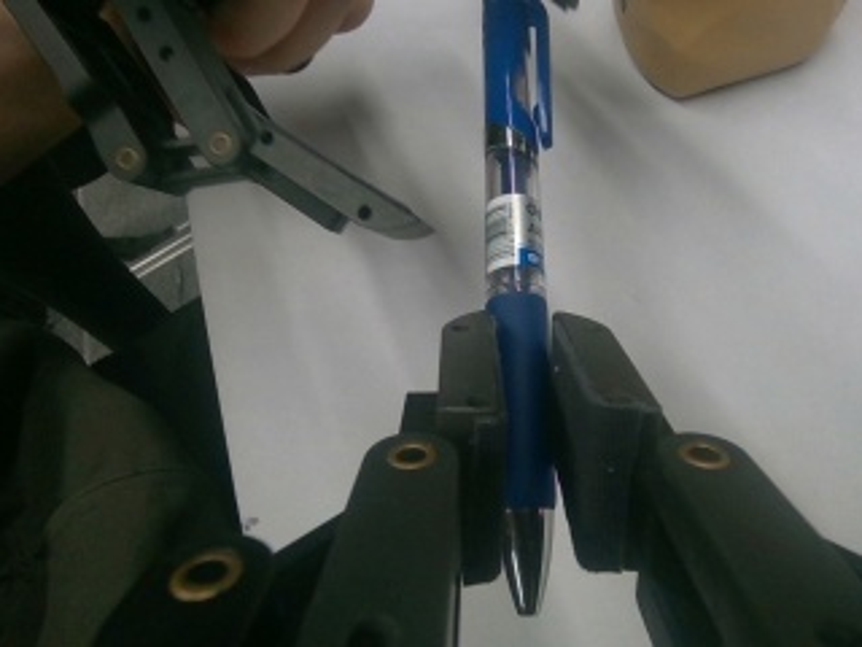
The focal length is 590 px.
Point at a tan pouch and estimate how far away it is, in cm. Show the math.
Pixel: (701, 44)
Opposite edges: (628, 49), (814, 49)
Size in pixels = 814 - 628 = 186 px
Physical size ≈ 5.8 cm
Depth = focal length * physical size / size in pixels = 590 * 5.8 / 186 = 18.4 cm
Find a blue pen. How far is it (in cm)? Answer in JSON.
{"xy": [518, 349], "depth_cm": 9.0}
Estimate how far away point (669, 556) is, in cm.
6.5
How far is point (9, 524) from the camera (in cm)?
24.6
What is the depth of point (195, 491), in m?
0.249
